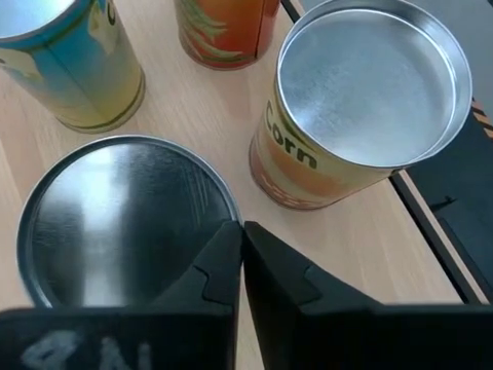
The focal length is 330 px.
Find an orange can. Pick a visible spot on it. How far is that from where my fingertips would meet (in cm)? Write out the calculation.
Where the fingertips would meet: pixel (245, 242), depth ≈ 10.9 cm
Orange can: pixel (223, 25), depth ≈ 18.1 cm
Ahead = object depth - fingertip depth = 18.1 - 10.9 = 7.2 cm
Right of the fingertips ≈ -0.5 cm
Down from the fingertips ≈ -10.6 cm
Distance = √(ahead² + right² + down²) = √(7.2² + (-0.5)² + (-10.6)²) = 12.8 cm
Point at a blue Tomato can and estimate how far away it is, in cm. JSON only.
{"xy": [125, 222], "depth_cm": 12.8}
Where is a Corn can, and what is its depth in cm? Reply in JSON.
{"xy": [362, 93], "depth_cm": 11.6}
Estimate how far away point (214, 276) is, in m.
0.07
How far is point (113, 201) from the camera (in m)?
0.13
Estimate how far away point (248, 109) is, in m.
0.22
